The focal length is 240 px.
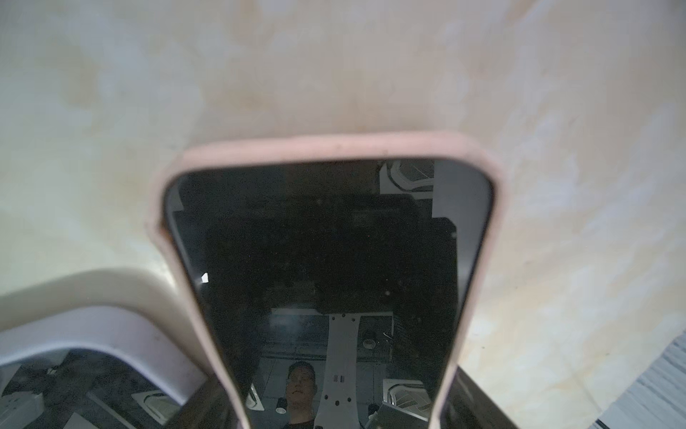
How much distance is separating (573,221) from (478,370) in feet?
0.277

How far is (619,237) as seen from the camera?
0.290 feet

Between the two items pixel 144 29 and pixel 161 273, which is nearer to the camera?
pixel 144 29

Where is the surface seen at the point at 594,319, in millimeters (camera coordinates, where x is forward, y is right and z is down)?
(116, 124, 42)

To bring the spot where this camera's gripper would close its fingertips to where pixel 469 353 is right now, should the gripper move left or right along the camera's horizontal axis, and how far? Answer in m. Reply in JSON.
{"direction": "right", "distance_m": 0.062}

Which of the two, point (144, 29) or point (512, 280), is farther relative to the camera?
point (512, 280)

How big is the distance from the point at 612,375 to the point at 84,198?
10.90 inches

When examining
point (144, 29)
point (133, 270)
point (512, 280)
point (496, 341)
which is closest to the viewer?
point (144, 29)

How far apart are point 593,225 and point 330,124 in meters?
0.097

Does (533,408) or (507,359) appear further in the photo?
(533,408)

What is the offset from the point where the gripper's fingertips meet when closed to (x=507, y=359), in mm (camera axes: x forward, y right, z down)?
(28, 86, 14)

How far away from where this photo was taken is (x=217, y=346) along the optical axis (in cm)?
7.2

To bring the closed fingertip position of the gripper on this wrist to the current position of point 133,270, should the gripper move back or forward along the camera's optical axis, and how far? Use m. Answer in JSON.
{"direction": "back", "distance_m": 0.030}

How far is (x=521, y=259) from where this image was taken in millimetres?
86

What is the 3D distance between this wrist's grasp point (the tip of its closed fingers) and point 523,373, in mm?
115

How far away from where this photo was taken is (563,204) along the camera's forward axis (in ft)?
0.250

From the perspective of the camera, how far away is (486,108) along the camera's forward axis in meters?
0.057

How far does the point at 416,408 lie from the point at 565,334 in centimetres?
9.5

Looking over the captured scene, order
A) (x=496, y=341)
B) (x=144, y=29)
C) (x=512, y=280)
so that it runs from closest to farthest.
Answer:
(x=144, y=29) → (x=512, y=280) → (x=496, y=341)

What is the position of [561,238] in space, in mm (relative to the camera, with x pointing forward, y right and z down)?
(84, 78, 4)

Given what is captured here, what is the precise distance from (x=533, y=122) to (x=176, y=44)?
0.081 m

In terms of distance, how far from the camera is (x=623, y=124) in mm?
65

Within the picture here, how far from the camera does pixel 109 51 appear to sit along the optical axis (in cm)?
4.3

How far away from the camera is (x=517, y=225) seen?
0.255 feet

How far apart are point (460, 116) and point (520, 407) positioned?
7.77 inches

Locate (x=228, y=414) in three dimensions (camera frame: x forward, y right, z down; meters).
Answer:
(0.079, -0.036, 0.059)

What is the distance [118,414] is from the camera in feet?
0.279
